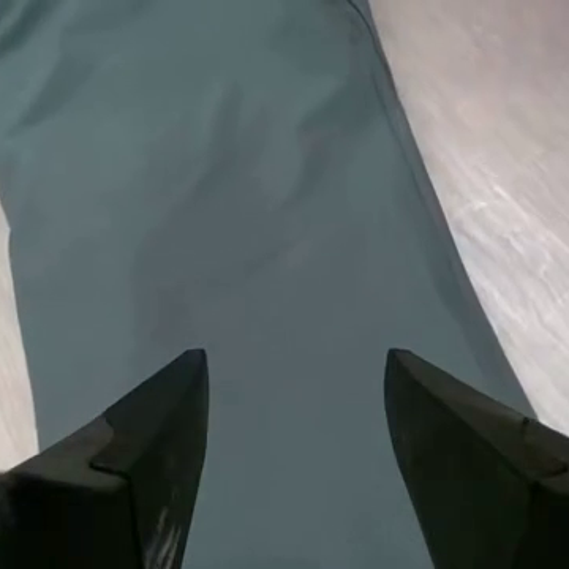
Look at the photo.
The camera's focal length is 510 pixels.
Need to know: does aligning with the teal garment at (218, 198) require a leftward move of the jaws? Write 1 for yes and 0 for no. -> 1
